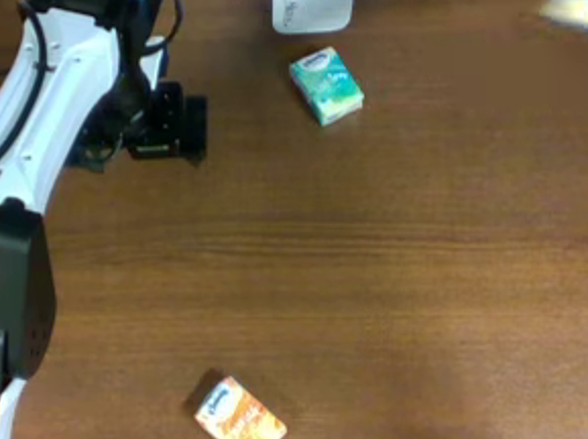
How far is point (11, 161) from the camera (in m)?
0.574
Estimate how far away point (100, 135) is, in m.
0.841
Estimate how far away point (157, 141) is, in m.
0.830
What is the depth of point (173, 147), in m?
0.832
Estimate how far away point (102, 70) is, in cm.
66.3
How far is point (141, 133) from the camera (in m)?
0.831
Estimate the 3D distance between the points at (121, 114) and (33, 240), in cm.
27.2
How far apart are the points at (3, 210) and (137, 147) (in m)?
0.299
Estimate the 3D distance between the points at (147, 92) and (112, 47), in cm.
14.3
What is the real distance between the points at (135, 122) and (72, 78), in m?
0.189
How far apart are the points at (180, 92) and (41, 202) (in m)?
0.286
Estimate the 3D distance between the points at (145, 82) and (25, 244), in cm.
29.8
